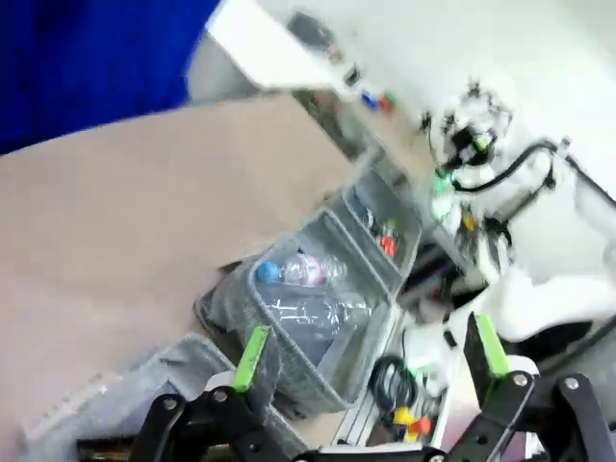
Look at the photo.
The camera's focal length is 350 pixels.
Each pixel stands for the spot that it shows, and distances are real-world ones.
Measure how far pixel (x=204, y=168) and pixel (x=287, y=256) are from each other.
21.1cm

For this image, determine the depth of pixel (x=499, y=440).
6.5cm

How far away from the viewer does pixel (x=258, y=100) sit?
84.3cm

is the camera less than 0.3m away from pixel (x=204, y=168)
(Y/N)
N

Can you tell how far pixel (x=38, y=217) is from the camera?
33.9cm

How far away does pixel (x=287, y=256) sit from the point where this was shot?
60.1cm

